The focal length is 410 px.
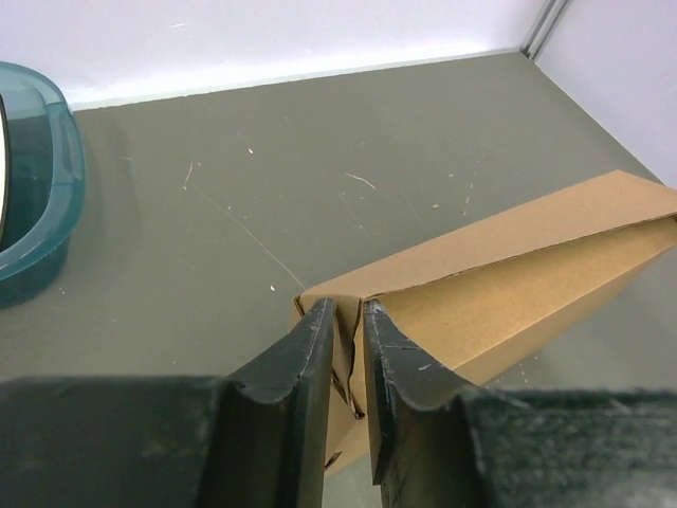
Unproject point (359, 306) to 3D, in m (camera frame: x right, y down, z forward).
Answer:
(0.005, 0.018, 0.145)

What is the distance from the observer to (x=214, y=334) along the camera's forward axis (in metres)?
0.36

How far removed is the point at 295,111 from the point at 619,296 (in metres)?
0.45

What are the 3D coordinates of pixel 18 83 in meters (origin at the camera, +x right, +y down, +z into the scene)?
(-0.305, -0.161, 0.383)

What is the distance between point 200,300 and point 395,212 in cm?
23.3

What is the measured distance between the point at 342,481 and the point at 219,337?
0.15 m

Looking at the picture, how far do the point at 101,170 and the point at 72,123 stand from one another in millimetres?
75

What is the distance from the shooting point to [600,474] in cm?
2.9

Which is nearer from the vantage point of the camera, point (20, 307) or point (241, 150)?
point (20, 307)

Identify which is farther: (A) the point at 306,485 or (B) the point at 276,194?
(B) the point at 276,194

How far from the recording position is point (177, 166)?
0.46 metres

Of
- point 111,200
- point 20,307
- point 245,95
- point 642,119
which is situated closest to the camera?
point 20,307

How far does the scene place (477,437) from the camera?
0.102 ft

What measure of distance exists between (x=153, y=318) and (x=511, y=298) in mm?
295

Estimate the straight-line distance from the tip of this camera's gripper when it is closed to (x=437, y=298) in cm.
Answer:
7.1

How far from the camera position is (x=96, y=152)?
452 mm

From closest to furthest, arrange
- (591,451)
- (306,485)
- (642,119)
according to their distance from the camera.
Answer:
(591,451) < (306,485) < (642,119)

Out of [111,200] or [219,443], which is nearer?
[219,443]

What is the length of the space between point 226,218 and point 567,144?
0.50 m

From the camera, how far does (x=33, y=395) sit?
3.4 cm

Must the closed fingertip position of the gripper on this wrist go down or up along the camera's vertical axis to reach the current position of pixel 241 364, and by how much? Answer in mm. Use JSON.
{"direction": "down", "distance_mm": 74}

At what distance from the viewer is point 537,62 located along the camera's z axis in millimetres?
791

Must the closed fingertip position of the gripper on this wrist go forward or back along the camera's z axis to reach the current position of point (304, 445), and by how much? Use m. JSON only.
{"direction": "back", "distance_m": 0.090}

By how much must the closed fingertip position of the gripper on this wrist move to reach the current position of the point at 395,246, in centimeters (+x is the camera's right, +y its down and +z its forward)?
(5.5, -2.9, 30.1)

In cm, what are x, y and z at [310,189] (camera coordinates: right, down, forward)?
(-3.8, -7.4, 47.5)

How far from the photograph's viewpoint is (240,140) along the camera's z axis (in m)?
0.50

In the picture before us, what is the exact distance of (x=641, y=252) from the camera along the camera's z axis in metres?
0.25
